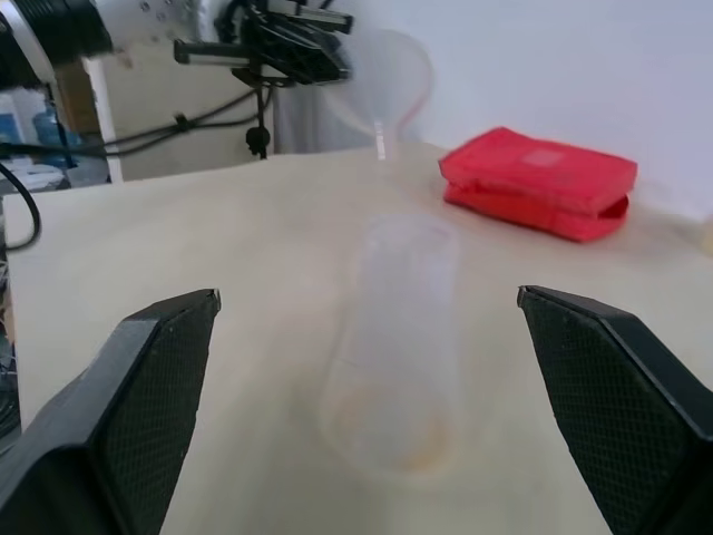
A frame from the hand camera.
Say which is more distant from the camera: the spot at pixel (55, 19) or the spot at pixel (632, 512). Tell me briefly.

The spot at pixel (55, 19) is further away.

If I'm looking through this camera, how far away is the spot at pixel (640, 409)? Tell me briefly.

It's roughly 6.3 centimeters from the lens.

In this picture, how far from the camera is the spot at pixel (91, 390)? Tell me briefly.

About 6.0 centimeters from the camera.

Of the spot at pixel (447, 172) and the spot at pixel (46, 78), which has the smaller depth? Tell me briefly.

I'd say the spot at pixel (46, 78).

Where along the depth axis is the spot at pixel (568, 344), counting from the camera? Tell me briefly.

Roughly 8.1 centimeters from the viewpoint.

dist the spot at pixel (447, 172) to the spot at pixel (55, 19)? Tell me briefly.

approx 49.5 centimeters

